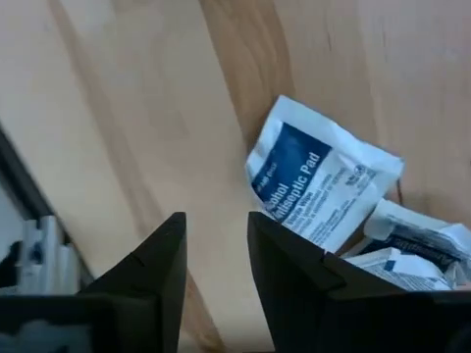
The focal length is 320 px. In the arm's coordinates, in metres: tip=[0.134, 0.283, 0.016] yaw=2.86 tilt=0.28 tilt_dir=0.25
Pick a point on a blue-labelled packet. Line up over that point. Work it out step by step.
Blue-labelled packet: at (319, 191)
Where the gripper would land: (234, 194)
Error right in the image ≈ 0.031 m
Error up in the image ≈ 0.008 m
Image right, in the arm's axes = (cos(yaw), sin(yaw)) = (cos(2.86), sin(2.86)) = (-0.961, 0.278)
Image up, in the arm's axes = (-sin(yaw), cos(yaw)) = (-0.278, -0.961)
Move = error right × image right + error up × image up = 0.031 × (-0.961, 0.278) + 0.008 × (-0.278, -0.961) = (-0.032, 0.001) m
Target = tip + move = (0.134, 0.283) + (-0.032, 0.001) = (0.102, 0.284) m
Distance to move = √((-0.032)² + 0.001²) = 0.032 m
Lined up before the move (within 0.02 m)? 0.032 ≥ 0.02, so no
